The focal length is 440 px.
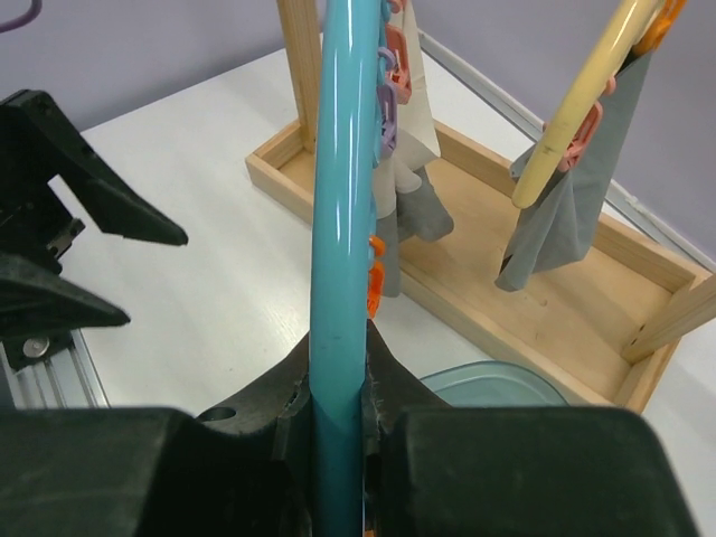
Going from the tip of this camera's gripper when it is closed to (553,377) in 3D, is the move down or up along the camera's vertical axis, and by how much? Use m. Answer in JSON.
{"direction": "down", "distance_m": 0.092}

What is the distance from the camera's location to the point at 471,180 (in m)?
0.654

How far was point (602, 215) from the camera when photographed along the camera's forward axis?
56.7 centimetres

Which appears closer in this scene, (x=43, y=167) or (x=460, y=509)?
(x=460, y=509)

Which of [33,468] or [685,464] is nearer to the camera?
[33,468]

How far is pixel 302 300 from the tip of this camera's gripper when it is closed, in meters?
0.420

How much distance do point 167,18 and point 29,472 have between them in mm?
825

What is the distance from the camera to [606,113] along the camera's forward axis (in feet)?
1.143

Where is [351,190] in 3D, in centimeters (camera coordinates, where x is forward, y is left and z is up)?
(8.9, 0.2, 1.6)

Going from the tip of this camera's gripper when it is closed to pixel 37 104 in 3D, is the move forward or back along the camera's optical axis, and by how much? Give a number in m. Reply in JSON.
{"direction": "forward", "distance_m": 0.109}

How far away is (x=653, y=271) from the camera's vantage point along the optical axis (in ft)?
1.824

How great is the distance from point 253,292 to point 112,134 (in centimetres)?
39.3

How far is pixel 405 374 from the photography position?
9.4cm

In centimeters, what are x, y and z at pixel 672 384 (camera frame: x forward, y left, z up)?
(50.9, -36.4, -13.1)

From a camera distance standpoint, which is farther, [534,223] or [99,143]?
[99,143]

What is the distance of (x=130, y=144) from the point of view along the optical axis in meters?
0.701

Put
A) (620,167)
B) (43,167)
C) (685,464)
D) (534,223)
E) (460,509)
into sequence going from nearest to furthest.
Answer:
(460,509) → (43,167) → (534,223) → (685,464) → (620,167)

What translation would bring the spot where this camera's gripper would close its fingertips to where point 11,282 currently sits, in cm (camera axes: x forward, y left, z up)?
(7.9, 17.7, 1.4)

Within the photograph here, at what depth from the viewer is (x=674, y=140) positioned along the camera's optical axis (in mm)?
564

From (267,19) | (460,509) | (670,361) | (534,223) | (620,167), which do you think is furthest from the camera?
(267,19)

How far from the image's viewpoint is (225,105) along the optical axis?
743 millimetres

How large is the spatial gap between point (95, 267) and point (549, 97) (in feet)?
2.366

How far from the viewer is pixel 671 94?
0.538 metres

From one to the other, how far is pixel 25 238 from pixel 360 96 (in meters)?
0.275

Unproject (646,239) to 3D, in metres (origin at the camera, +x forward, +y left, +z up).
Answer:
(0.546, -0.357, 0.040)

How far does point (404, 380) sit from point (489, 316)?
0.482 m

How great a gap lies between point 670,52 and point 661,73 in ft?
0.086
